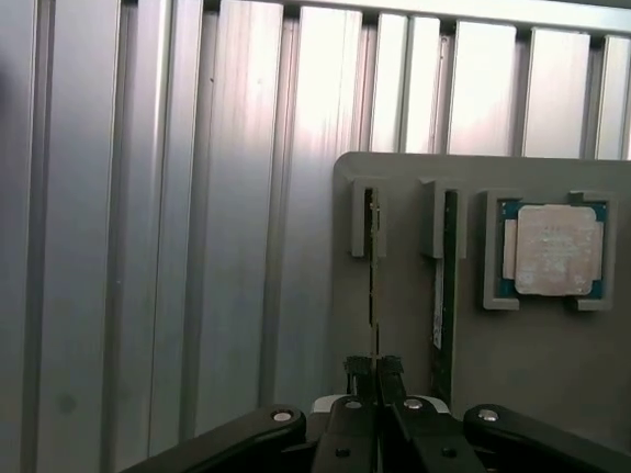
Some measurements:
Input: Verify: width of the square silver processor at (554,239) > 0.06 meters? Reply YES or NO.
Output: NO
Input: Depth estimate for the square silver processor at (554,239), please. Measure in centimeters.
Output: Around 20.5 centimeters
